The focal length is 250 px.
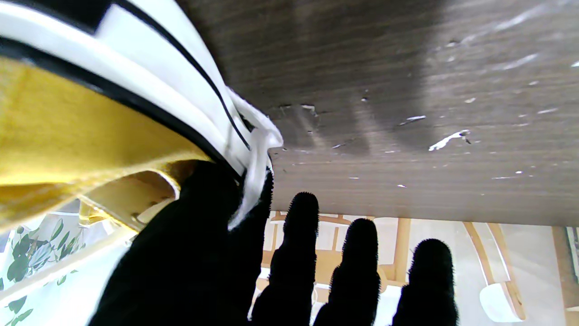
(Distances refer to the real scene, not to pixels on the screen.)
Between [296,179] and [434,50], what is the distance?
6.69 inches

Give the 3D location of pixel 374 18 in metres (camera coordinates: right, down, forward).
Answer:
(0.025, -0.041, 0.064)

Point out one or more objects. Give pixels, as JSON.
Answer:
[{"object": "white lace", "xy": [255, 176]}, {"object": "sole", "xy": [136, 77]}]

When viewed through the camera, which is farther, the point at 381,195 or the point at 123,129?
the point at 381,195

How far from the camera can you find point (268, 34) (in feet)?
0.244

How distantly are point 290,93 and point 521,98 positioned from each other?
0.083 metres

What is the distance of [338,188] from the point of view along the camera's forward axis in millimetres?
246

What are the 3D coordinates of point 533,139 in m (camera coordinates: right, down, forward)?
(0.117, -0.017, 0.112)

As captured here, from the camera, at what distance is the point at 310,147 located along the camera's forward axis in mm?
155

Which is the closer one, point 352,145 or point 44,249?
point 352,145

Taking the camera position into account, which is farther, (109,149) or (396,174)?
(396,174)

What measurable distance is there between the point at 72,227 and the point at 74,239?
39 mm

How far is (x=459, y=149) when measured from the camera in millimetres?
131

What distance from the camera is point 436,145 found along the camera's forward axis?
13.0 centimetres

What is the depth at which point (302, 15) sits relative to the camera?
67 millimetres

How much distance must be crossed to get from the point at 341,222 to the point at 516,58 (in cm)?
35.6

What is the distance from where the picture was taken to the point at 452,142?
0.125 metres

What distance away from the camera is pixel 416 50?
72 millimetres
